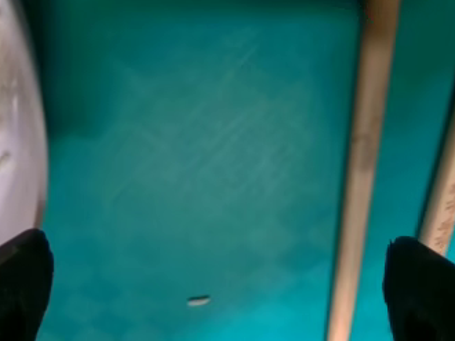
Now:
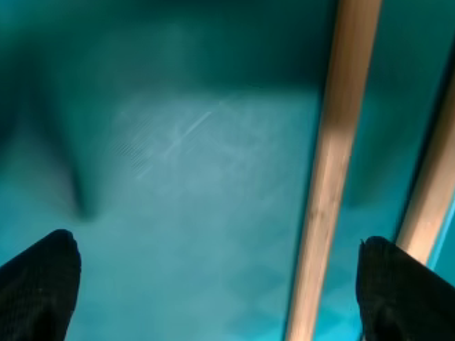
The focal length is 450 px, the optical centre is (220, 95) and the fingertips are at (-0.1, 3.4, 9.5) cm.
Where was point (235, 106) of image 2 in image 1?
[278, 30]
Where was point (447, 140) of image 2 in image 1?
out of view
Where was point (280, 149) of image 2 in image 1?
[326, 70]
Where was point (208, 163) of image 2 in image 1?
[257, 92]
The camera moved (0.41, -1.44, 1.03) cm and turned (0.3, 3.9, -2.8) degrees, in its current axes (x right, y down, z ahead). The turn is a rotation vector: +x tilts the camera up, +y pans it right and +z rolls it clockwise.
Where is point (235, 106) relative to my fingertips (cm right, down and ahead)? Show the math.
Match in image 1: (278, 30)
Lens distortion: small
Without the rotation = (278, 30) rotated by (-0.3, -3.9, 2.8) degrees = (250, 35)
Disparity in y = 35 - 106 = -71 px
Pixels from centre = 35 - 95 = -60 px
Depth = (focal length × move down - pixels from centre × move ahead) / disparity = (450 × (-1.44) - (-60) × 1.03) / (-71) = (-648 - (-61.8)) / (-71) = -586.2 / (-71) = 8.3 cm
Right of the camera = (x - centre x) × depth / focal length = (235 - 220) × 8.3 / 450 = 0.3 cm
Down from the camera = (y - centre y) × depth / focal length = (106 - 95) × 8.3 / 450 = 0.2 cm
Offset = (right, down, depth) - fingertips = (0.3, 0.2, 8.3) - (-0.1, 3.4, 9.5) = (0.4, -3.2, -1.2) cm
Between the fingers? no
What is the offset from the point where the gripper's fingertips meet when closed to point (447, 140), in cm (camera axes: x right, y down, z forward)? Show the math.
Match in image 1: out of view, so can't triangulate
Depth ≈ 9.4 cm
Right of the camera = (x - centre x) × depth / focal length = (447 - 220) × 9.4 / 450 = 4.7 cm
Down from the camera = (y - centre y) × depth / focal length = (140 - 95) × 9.4 / 450 = 0.9 cm
Offset = (right, down, depth) - fingertips = (4.7, 0.9, 9.4) - (-0.1, 3.4, 9.5) = (4.8, -2.5, -0.1) cm
Between the fingers? no
